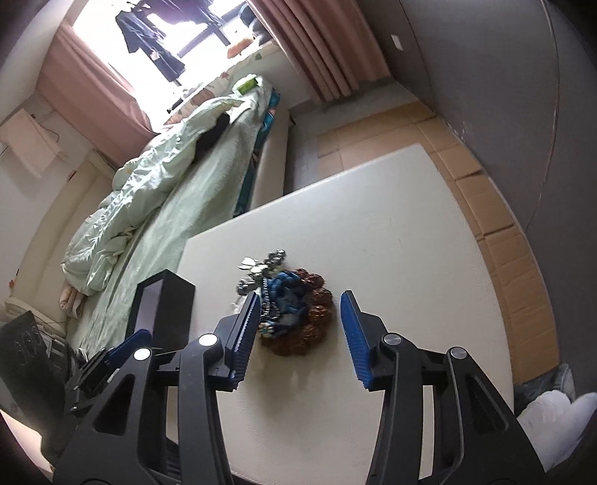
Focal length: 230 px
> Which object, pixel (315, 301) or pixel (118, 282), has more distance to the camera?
pixel (118, 282)
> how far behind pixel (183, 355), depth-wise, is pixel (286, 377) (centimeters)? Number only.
12.1
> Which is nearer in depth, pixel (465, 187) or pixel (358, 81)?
pixel (465, 187)
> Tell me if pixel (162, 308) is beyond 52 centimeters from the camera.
no
